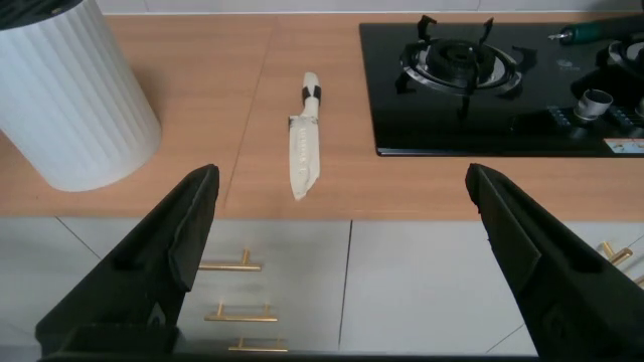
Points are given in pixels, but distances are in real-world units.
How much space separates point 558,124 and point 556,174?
9.8 cm

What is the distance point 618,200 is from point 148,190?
22.20 inches

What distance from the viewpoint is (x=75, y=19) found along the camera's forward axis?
31.9 cm

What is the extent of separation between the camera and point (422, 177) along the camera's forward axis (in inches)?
16.10

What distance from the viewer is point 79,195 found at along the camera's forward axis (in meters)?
0.411

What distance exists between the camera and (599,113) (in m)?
0.460

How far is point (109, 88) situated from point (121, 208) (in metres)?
0.141

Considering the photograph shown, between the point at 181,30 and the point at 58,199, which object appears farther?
the point at 181,30

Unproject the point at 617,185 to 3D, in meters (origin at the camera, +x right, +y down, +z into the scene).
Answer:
(0.361, 0.008, 0.398)

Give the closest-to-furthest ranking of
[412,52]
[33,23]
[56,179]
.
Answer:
[33,23]
[56,179]
[412,52]

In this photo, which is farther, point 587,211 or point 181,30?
point 181,30

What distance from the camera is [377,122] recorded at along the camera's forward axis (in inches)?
18.13

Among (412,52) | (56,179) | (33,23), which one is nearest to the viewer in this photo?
(33,23)

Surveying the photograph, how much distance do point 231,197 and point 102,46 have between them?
21.3 centimetres

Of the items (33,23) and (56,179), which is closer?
(33,23)

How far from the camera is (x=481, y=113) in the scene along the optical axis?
18.65 inches

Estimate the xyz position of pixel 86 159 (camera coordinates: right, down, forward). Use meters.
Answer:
(-0.281, -0.024, 0.394)

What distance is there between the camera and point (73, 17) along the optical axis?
316 mm

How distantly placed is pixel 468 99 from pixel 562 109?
135 mm

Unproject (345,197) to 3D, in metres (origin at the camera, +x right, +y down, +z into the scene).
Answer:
(0.030, 0.022, 0.396)

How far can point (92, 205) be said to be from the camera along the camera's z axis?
402mm

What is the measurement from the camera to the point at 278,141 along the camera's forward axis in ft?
1.464

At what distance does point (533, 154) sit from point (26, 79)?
1.884 feet
